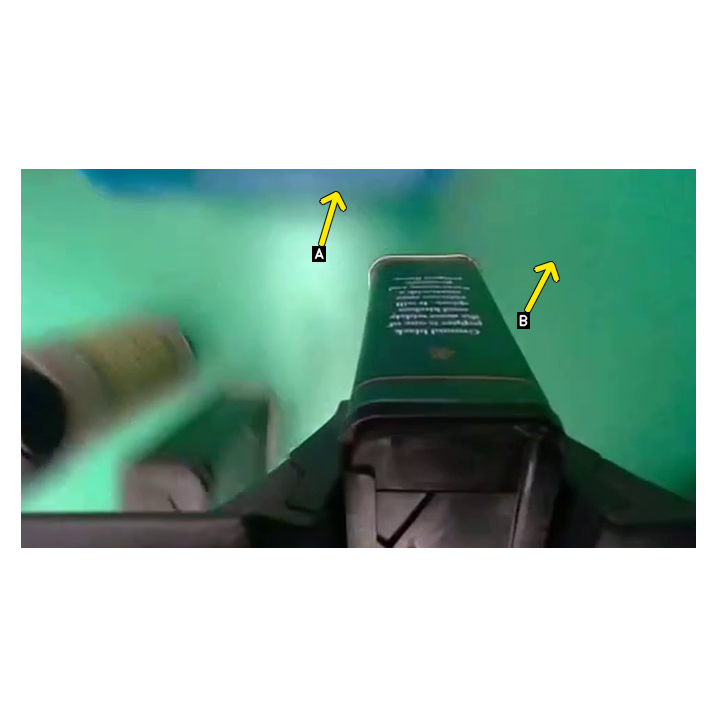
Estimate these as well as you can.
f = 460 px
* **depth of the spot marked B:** 21.3cm
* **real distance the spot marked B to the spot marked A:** 10.8cm
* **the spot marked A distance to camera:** 21.2cm
